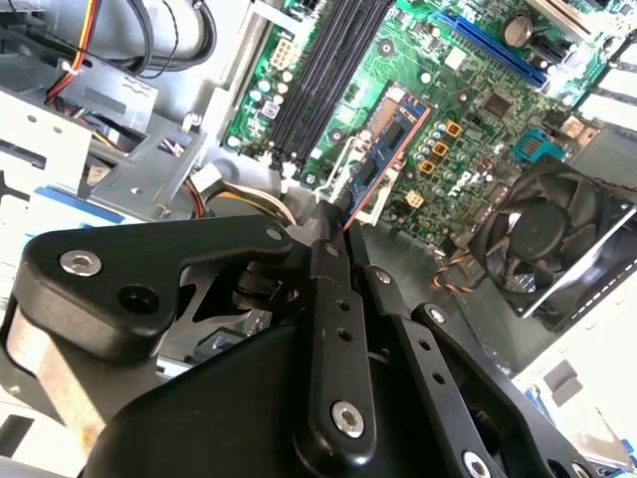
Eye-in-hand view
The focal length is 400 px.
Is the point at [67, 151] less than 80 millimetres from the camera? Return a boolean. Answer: False
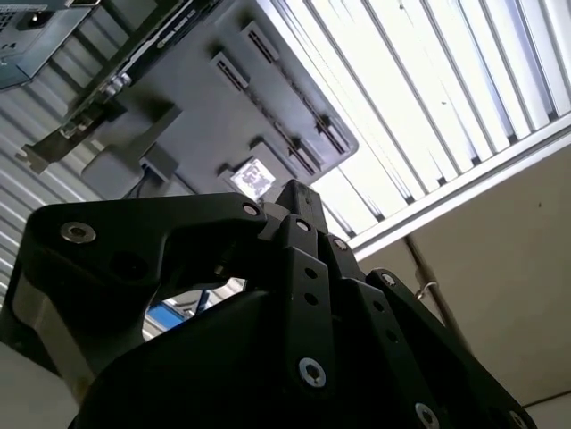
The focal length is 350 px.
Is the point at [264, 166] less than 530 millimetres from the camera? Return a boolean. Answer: True
